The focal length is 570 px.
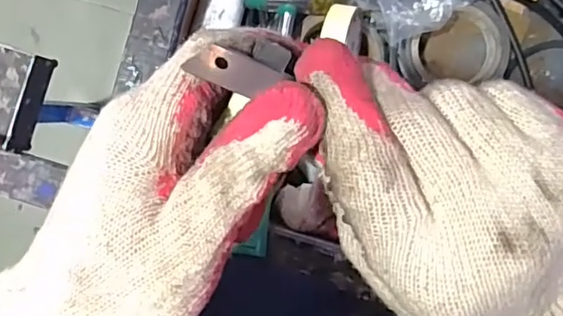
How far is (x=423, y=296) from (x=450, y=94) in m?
0.072

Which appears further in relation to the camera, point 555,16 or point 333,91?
point 555,16

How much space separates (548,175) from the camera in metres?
0.195

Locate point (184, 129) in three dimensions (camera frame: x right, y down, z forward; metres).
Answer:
(-0.035, -0.011, 0.204)

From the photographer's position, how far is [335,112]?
20.1 centimetres

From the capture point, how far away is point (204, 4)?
1.915ft

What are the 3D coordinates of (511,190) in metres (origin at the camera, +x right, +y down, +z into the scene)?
(0.075, 0.010, 0.192)

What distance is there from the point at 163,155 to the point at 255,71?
4.8 cm

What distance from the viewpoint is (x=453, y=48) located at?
0.629 metres

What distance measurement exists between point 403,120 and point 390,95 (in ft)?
0.043

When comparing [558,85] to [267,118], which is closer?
[267,118]

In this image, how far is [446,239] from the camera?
190 mm

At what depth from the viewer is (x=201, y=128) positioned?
0.686 ft

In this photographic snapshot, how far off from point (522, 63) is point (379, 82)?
444 mm

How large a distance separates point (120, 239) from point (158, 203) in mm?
17

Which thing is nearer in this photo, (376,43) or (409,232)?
(409,232)

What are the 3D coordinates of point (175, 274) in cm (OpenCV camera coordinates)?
(-3.6, 3.9, 19.7)

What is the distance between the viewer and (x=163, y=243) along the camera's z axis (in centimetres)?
19.5

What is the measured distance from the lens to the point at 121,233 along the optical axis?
0.193 meters

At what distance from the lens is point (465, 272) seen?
18.6 cm

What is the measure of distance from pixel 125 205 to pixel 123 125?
2.8 centimetres
